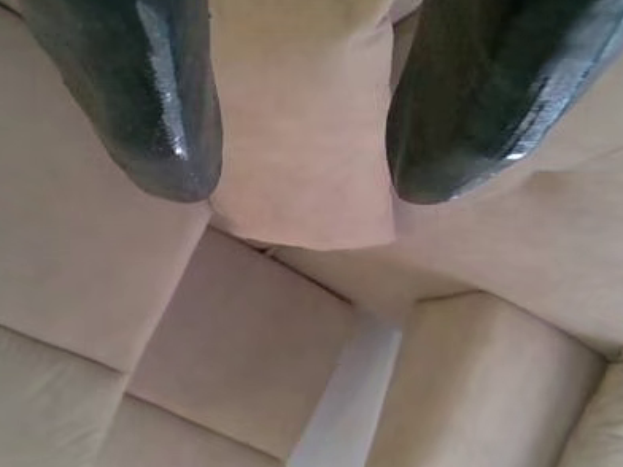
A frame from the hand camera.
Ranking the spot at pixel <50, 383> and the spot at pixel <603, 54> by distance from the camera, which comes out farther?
The spot at pixel <50, 383>, it's more distant.

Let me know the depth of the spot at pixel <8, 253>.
It's about 88 cm away.

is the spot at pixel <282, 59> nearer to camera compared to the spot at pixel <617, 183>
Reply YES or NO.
YES.

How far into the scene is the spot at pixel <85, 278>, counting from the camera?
It's roughly 93 cm from the lens.

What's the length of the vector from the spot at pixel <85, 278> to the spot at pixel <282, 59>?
Approximately 50 cm.

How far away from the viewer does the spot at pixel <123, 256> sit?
It's roughly 95 cm from the lens.

